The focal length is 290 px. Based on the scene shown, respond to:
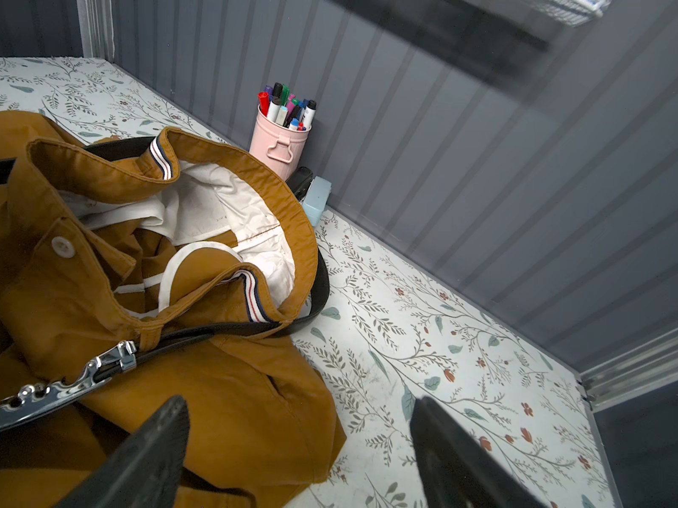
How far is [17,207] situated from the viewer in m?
0.157

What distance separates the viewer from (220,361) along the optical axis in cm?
21.3

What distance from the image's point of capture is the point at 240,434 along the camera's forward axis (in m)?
0.182

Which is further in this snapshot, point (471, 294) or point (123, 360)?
point (471, 294)

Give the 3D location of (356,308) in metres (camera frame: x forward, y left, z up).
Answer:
(0.409, -0.021, -0.071)

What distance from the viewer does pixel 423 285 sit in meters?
0.519

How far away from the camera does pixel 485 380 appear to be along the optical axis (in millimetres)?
427

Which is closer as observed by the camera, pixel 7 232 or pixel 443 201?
pixel 7 232

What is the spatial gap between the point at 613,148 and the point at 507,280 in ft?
0.715

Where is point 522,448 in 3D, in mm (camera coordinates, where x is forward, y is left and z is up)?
(377, -216, -217)

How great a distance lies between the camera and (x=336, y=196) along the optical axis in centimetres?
57.6

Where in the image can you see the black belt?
(320, 282)

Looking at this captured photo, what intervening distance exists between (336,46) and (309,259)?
1.167 feet

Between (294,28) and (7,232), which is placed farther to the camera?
(294,28)

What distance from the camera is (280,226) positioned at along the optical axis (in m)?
0.320

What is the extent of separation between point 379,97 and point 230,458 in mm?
484

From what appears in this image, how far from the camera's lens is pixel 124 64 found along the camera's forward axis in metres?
0.619

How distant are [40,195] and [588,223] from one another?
2.023 ft
